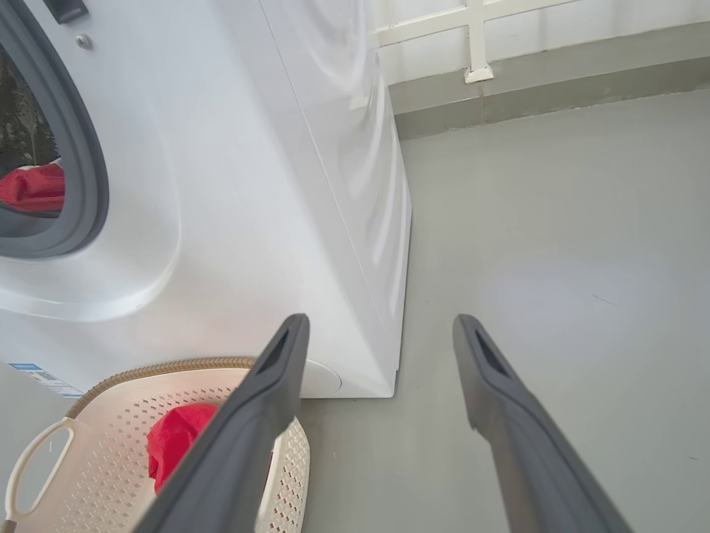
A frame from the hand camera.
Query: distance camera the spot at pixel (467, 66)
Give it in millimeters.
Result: 919mm or so.
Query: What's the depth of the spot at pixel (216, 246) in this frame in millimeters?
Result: The spot at pixel (216, 246) sits about 282mm away.
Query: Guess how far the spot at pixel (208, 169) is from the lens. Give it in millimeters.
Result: 233mm from the camera.
